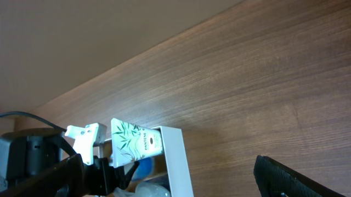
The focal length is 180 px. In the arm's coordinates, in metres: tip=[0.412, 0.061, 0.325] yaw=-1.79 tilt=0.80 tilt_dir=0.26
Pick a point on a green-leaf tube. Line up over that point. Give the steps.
Green-leaf tube: pixel (131, 143)
Spot straight below the gripper: (238, 150)
Gap right in the picture ≈ -0.152 m
Gap up in the picture ≈ 0.011 m
Picture right, in the arm's axes = (cos(yaw), sin(yaw)) = (cos(-1.79), sin(-1.79)) = (-0.217, -0.976)
Picture up, in the arm's axes = (-sin(yaw), cos(yaw)) = (0.976, -0.217)
Move = gap right × picture right + gap up × picture up = -0.152 × (-0.217, -0.976) + 0.011 × (0.976, -0.217) = (0.044, 0.146) m
New position = tip + move = (0.412, 0.061) + (0.044, 0.146) = (0.456, 0.207) m
Distance to move = √(0.044² + 0.146²) = 0.152 m
Lined up before the move (within 0.02 m)? 0.152 ≥ 0.02, so no
